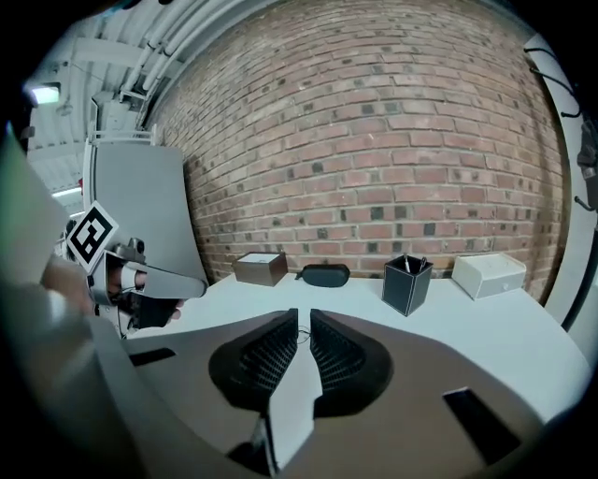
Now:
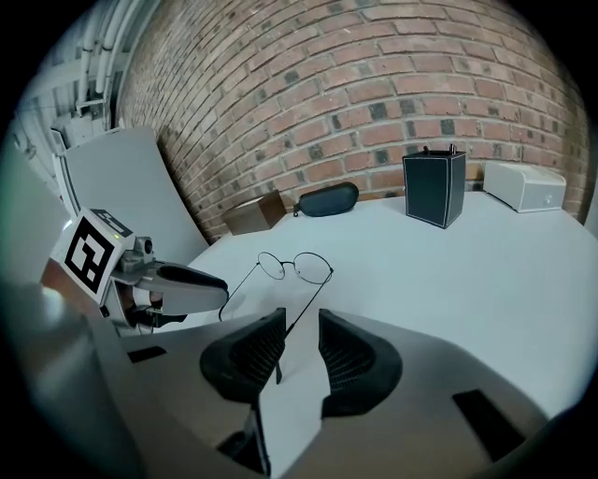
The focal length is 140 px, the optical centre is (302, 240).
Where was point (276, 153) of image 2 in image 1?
[290, 225]
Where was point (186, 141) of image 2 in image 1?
[212, 181]
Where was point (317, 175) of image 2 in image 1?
[319, 250]
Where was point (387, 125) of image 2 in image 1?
[381, 225]
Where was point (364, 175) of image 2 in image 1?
[356, 258]
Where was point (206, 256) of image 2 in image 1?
[208, 294]
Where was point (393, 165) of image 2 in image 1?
[380, 254]
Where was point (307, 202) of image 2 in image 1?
[308, 274]
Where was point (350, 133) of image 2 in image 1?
[352, 226]
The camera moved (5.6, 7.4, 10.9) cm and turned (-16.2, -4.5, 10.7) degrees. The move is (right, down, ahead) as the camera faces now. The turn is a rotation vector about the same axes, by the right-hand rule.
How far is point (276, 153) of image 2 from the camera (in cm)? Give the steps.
In image 1: (290, 225)
Lens distortion: too large to triangulate
Estimated depth ≈ 41.2 cm
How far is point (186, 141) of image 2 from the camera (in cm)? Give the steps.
In image 1: (212, 181)
Lens distortion: too large to triangulate
Estimated depth ≈ 48.2 cm
